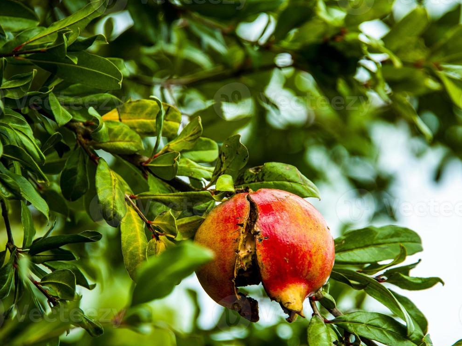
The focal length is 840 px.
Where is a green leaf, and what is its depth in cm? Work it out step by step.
Location: (80, 68)
Edge pixels: (25, 56), (121, 79)
Size in pixels = √((121 − 25)² + (79 − 56)²) = 99 px
Real size ≈ 6.0 cm
Distance from the camera = focal length × real size ÷ size in pixels = 840 × 6.0 ÷ 99 = 50.9 cm
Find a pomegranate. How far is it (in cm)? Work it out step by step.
Location: (266, 251)
Edge pixels: (198, 272), (334, 246)
Size in pixels = √((334 − 198)² + (272 − 246)²) = 138 px
Real size ≈ 7.7 cm
Distance from the camera = focal length × real size ÷ size in pixels = 840 × 7.7 ÷ 138 = 46.9 cm
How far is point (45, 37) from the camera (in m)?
0.504
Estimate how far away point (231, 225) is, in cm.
46.7
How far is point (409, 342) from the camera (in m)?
0.495
